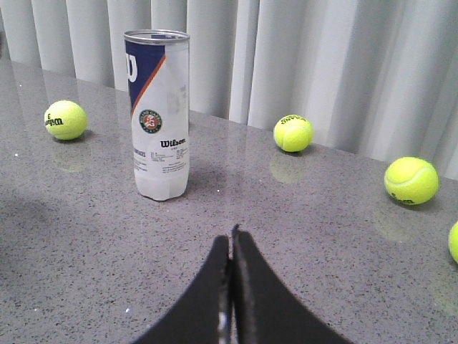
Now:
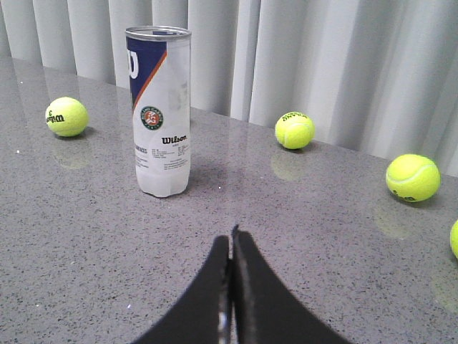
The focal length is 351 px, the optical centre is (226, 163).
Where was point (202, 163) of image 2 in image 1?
[201, 166]
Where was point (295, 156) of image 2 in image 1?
[293, 159]
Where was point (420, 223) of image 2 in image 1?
[419, 226]
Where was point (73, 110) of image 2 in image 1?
[72, 113]
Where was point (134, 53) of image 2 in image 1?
[133, 57]
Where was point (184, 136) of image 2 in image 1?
[183, 139]
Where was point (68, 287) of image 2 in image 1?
[66, 291]
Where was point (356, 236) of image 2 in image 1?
[355, 239]
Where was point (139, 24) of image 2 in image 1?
[138, 28]
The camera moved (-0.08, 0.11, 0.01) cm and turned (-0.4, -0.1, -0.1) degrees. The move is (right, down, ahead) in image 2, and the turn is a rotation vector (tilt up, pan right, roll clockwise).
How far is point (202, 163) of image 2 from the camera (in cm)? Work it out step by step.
In image 1: (201, 166)
Lens distortion: small
Without the rotation = (201, 166) rotated by (0.4, 0.1, 0.1) degrees = (202, 164)
Shift in y = 164 − 163 = 1 px, too small to triangulate
Depth by eye ≈ 56.6 cm
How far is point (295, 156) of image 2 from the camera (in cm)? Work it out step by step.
In image 1: (293, 159)
Lens distortion: small
Without the rotation = (293, 159) rotated by (0.4, 0.1, 0.1) degrees = (294, 157)
Shift in x = 294 − 295 = -1 px, too small to triangulate
Depth by eye ≈ 61.3 cm
